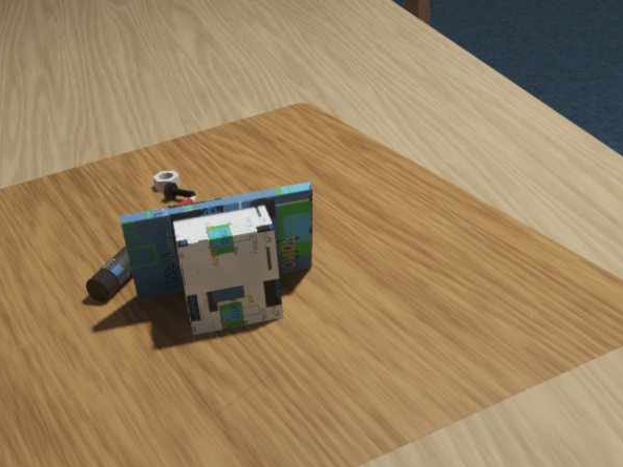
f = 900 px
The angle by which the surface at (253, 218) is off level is 0 degrees.
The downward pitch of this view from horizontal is 29 degrees.
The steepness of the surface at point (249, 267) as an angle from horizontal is 90 degrees.
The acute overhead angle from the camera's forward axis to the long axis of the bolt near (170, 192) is 61 degrees.
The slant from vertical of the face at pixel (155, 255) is 17 degrees.
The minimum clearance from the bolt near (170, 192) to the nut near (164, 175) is 0.6 cm.
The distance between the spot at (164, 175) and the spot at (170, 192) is 3.4 cm.
